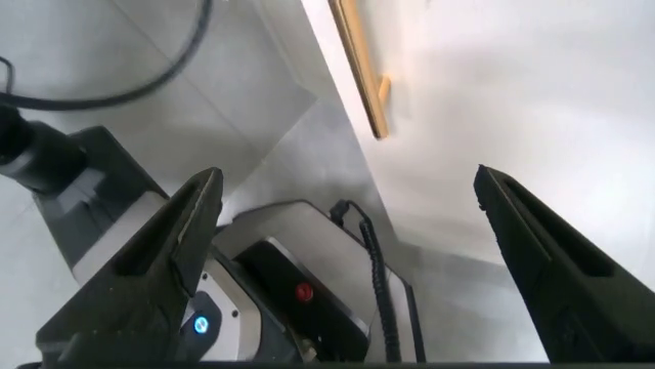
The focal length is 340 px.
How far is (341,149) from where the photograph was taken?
0.94 metres

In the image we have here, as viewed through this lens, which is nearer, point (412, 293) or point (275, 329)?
point (275, 329)

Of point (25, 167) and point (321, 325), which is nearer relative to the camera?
point (25, 167)

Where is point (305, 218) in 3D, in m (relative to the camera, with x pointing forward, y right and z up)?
(0.790, -0.047, -0.083)

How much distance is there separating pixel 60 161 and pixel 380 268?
2.111 feet

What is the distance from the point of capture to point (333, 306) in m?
0.73

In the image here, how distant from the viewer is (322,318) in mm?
727

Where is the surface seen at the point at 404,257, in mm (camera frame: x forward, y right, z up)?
(806, 188, -178)

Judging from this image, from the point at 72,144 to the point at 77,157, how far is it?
2.5 cm

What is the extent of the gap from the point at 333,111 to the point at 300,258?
44.7 cm

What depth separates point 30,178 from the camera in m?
0.53

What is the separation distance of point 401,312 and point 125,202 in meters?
0.59

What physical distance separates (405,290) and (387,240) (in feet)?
0.41

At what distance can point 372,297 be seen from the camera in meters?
0.76

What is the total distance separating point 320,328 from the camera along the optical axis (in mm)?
723

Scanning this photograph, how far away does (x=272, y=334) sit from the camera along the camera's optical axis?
53.8 cm

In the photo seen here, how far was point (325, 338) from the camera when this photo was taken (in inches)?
28.34

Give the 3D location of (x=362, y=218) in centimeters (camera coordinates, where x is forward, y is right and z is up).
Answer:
(84.3, 9.2, -8.9)

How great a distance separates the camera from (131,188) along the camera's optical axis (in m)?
0.58

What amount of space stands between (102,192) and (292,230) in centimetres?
37.6
